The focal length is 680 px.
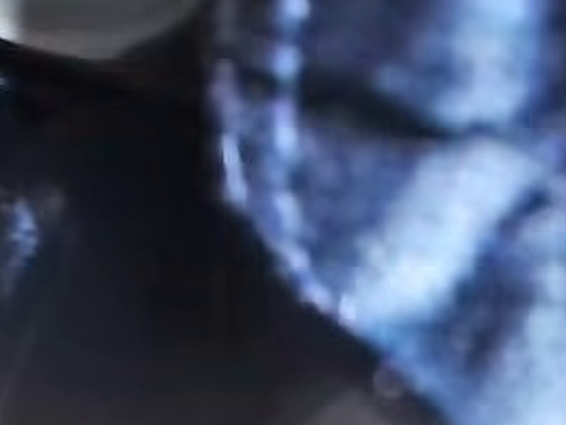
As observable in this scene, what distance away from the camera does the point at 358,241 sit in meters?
0.07

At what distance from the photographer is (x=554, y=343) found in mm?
69

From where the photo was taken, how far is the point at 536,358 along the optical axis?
70 millimetres

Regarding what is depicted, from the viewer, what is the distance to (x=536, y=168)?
0.07m

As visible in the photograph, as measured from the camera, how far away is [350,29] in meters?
0.07

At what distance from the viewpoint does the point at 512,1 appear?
0.07 meters
